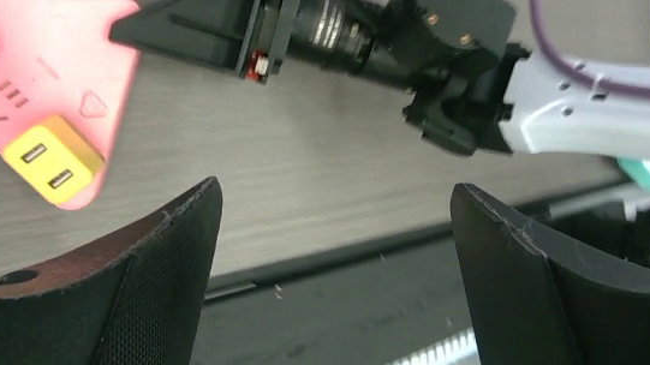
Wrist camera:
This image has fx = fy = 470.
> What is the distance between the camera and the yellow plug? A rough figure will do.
approximately 254 mm
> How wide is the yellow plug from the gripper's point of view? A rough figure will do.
approximately 42 mm
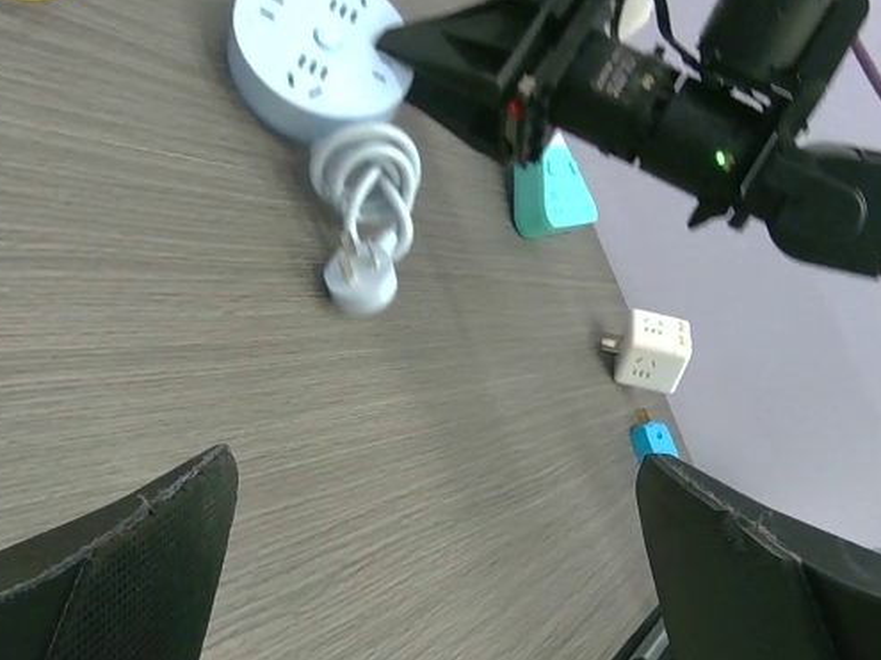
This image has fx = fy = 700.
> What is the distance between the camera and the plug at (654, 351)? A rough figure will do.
approximately 634 mm
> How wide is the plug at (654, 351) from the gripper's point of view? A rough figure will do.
approximately 85 mm
